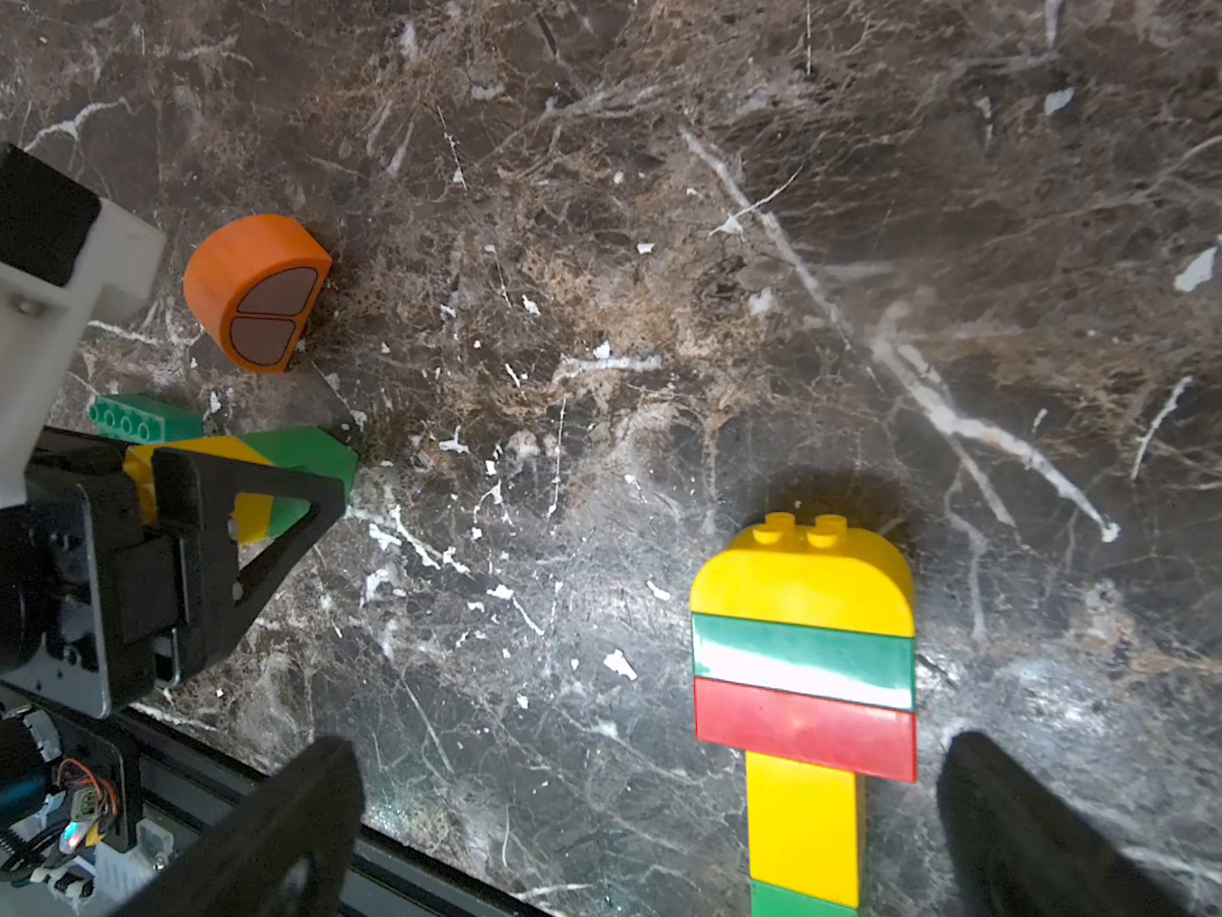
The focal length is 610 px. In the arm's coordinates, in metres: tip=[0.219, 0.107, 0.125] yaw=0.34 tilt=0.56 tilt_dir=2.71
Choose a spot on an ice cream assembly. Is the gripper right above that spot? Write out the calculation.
Ice cream assembly: pixel (804, 680)
Spot straight below the gripper: (779, 588)
Error right in the image ~ 0.007 m
Error up in the image ~ -0.024 m
Image right, in the arm's axes = (cos(yaw), sin(yaw)) = (cos(0.34), sin(0.34)) = (0.943, 0.333)
Image up, in the arm's axes = (-sin(yaw), cos(yaw)) = (-0.333, 0.943)
Move = error right * image right + error up * image up = 0.007 * (0.943, 0.333) + (-0.024) * (-0.333, 0.943) = (0.015, -0.020) m
Goal = tip + move = (0.219, 0.107) + (0.015, -0.020) = (0.234, 0.087) m
Distance to move = sqrt(0.015**2 + (-0.020)**2) = 0.025 m
Lined up (within 0.02 m)? 0.025 >= 0.02, so no
